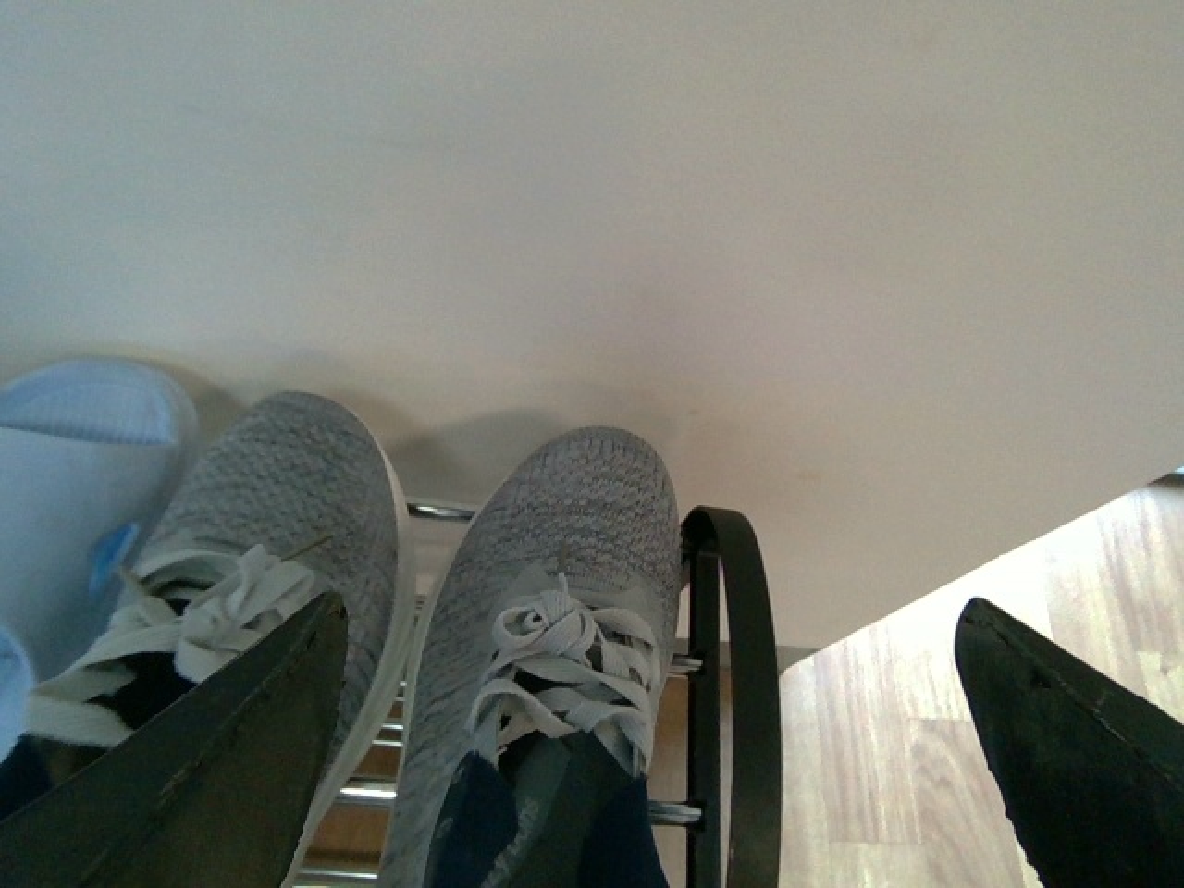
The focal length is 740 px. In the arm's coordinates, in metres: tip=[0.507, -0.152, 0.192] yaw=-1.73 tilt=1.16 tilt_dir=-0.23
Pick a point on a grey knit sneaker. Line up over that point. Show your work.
Grey knit sneaker: pixel (552, 615)
Where the gripper would land: (554, 781)
Gap right in the image ≈ -0.001 m
Gap up in the image ≈ 0.049 m
Image right, in the arm's axes = (cos(yaw), sin(yaw)) = (cos(-1.73), sin(-1.73)) = (-0.159, -0.987)
Image up, in the arm's axes = (-sin(yaw), cos(yaw)) = (0.987, -0.159)
Move = gap right × image right + gap up × image up = -0.001 × (-0.159, -0.987) + 0.049 × (0.987, -0.159) = (0.049, -0.007) m
New position = tip + move = (0.507, -0.152) + (0.049, -0.007) = (0.556, -0.159) m
Length of the move = √(0.049² + (-0.007)²) = 0.049 m
Lined up before the move (within 0.02 m)? 0.049 ≥ 0.02, so no
